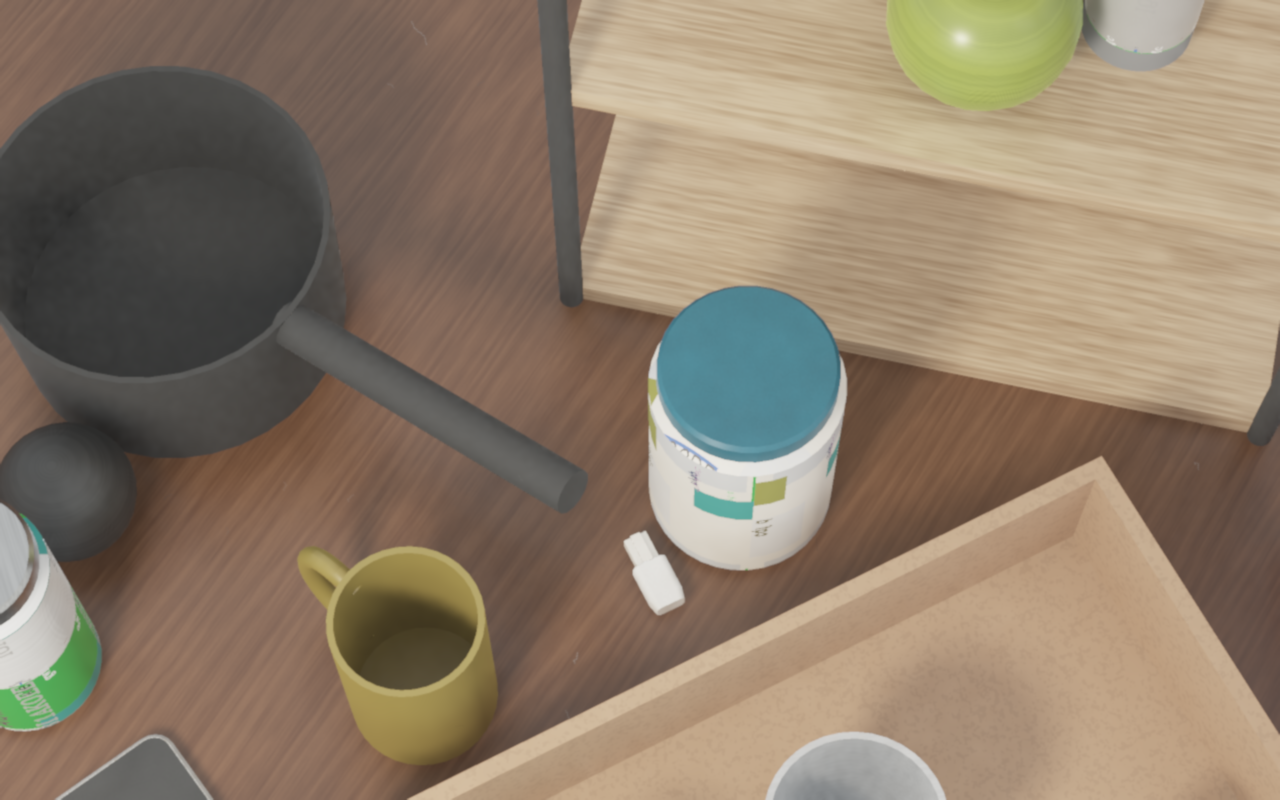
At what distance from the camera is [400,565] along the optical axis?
3.938 ft

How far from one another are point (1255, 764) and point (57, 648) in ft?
1.771

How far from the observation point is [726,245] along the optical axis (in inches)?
53.19

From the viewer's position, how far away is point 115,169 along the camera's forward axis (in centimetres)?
136.6

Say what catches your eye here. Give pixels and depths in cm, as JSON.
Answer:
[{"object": "ball", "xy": [70, 488], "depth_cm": 124.4}, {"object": "jar", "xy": [744, 426], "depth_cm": 116.7}]

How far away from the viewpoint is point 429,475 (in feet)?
4.313

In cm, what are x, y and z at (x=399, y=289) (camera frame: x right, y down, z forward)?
(-12.2, -5.6, 135.6)

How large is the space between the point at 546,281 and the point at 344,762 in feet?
0.880

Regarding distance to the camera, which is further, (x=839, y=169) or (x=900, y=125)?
(x=839, y=169)

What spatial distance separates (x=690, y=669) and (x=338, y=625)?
0.158 meters

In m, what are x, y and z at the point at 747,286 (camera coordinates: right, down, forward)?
(0.048, -0.051, 1.196)

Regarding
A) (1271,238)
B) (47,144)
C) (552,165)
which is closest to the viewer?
(1271,238)

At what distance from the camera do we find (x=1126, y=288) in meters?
1.340

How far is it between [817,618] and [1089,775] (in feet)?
0.513

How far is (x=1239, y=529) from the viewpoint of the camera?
1.300 metres

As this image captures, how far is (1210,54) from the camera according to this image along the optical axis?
117.2 cm

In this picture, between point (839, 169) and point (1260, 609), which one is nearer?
point (1260, 609)

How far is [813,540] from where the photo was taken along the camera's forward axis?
1.299 metres
